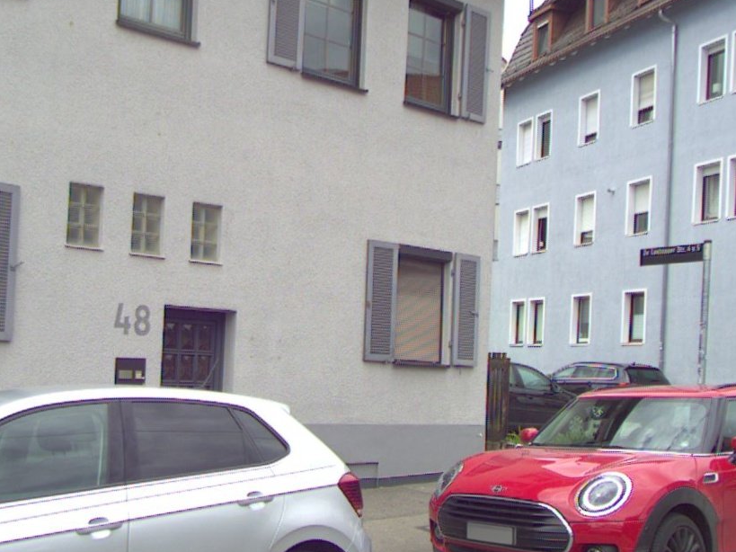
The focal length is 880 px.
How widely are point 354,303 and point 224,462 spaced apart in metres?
6.74

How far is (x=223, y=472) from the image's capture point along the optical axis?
13.8 feet

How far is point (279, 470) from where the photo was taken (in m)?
4.43

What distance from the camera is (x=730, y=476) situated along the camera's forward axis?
6739 mm

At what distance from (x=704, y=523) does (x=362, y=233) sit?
5474mm

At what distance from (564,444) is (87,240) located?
4732 mm

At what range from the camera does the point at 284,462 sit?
449 cm

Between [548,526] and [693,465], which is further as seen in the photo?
[693,465]

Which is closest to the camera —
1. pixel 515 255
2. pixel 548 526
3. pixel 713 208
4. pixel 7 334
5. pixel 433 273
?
pixel 548 526

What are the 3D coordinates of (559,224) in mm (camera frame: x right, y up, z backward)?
(5944, 1545, -30865)

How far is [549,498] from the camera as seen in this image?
19.9 ft

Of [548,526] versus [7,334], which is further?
[7,334]

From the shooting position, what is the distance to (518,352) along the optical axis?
106 ft

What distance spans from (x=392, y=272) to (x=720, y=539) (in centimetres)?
556

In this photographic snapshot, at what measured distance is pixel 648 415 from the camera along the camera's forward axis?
8.27 meters

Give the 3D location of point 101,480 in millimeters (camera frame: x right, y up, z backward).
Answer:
(-1145, -849, -3650)

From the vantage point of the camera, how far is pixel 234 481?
13.8 ft

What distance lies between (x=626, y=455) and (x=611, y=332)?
888 inches

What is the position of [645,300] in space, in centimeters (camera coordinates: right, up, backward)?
(754, -74, -2712)

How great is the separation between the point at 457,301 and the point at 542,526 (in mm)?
6155

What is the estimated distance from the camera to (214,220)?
9524 millimetres

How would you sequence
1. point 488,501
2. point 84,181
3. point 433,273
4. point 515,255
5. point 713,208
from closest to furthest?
point 488,501, point 84,181, point 433,273, point 713,208, point 515,255

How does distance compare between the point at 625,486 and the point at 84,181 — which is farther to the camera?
the point at 84,181
